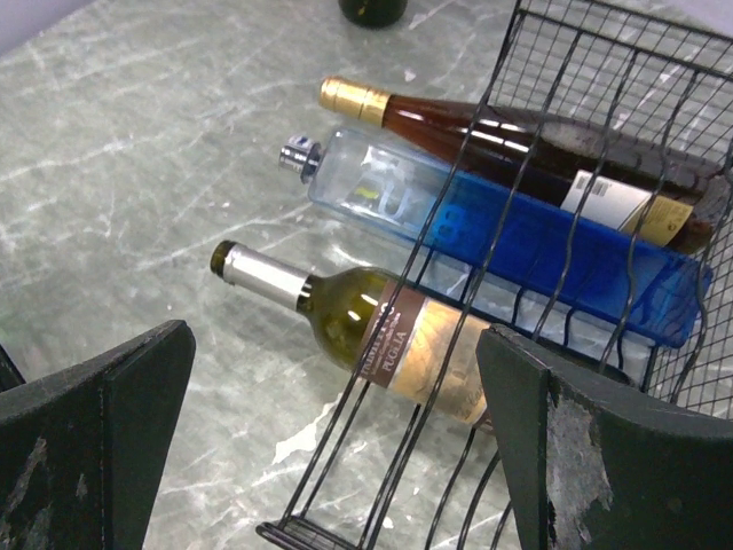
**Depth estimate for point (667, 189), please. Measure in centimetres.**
about 35.3 cm

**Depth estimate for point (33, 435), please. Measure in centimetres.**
about 7.5 cm

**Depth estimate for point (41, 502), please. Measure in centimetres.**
about 7.7 cm

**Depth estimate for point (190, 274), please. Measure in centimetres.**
about 41.0 cm

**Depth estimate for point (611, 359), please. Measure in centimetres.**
about 38.2 cm

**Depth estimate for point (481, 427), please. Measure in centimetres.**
about 31.7 cm

